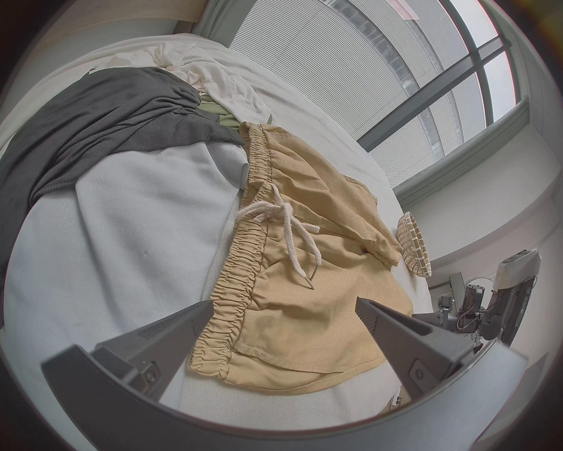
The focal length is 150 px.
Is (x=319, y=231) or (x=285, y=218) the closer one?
(x=285, y=218)

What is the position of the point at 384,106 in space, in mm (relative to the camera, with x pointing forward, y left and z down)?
(899, -857, -988)

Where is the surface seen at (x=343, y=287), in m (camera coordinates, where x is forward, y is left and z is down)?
(0.192, -0.086, 0.084)

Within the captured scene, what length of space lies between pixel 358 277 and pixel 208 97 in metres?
0.40

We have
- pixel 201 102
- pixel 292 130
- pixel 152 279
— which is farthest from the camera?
pixel 292 130

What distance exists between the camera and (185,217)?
116mm

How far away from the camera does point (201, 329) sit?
71mm

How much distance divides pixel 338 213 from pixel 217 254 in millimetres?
165

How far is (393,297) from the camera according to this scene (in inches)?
10.67

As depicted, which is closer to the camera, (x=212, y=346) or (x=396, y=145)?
(x=212, y=346)

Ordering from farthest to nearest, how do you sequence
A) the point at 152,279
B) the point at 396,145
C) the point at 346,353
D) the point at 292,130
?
the point at 396,145 > the point at 292,130 > the point at 346,353 > the point at 152,279

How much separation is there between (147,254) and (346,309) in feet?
0.77

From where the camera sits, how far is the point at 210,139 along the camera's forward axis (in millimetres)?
143

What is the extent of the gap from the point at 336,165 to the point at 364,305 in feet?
1.36

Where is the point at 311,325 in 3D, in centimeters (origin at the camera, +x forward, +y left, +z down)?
(14.2, -3.2, 10.6)

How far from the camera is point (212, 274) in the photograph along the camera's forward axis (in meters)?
0.12

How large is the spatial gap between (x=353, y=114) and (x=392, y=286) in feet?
4.31

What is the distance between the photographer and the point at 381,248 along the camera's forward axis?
26.3 centimetres

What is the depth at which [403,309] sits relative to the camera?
0.880 ft

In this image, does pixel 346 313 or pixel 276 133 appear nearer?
pixel 346 313

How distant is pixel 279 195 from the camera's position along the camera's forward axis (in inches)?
6.20

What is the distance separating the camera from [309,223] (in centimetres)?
19.4

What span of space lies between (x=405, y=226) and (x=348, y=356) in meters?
0.51
